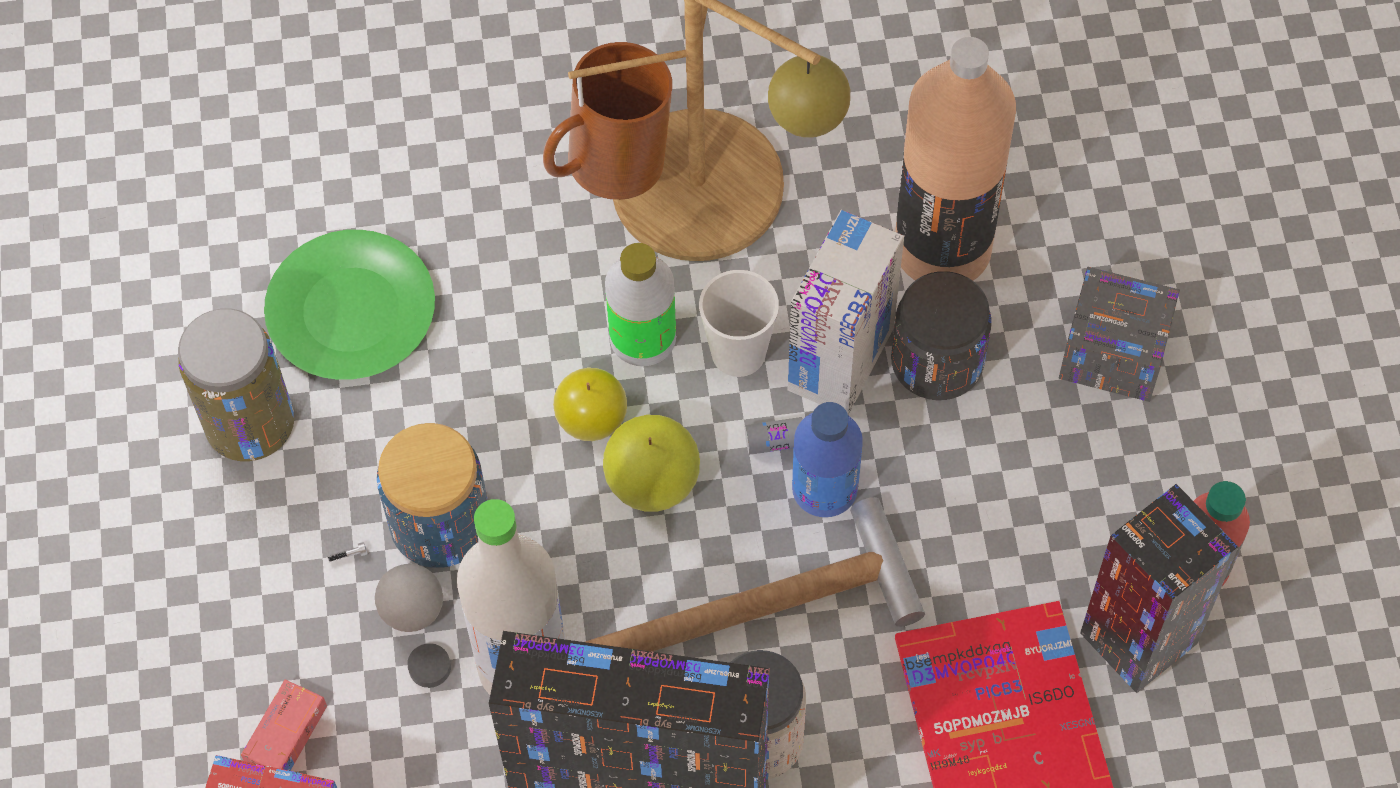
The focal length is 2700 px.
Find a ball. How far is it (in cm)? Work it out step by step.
Position in the image: (408, 597)
Edge pixels: (375, 598), (442, 598)
Span in the image = 442 - 375 = 67 px
Actual span: about 5.5 cm
Distance from the camera = focal length * actual span / span in the image = 2700 * 5.5 / 67 = 221.6 cm
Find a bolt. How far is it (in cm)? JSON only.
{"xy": [350, 552], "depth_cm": 229.2}
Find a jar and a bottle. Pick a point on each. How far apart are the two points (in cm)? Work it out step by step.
Jar: pixel (941, 336), depth: about 227.8 cm
Bottle: pixel (641, 306), depth: about 228.6 cm
Gap across the image: about 25.4 cm
Depth gap = 228.6 - 227.8 = 0.8 cm
Total distance = sqrt(gap across the image^2 + depth gap^2) = sqrt(25.4^2 + 0.8^2) = 25.4 cm
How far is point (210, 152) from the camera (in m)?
2.48
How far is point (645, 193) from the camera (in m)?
2.44
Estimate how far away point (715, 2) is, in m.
2.17
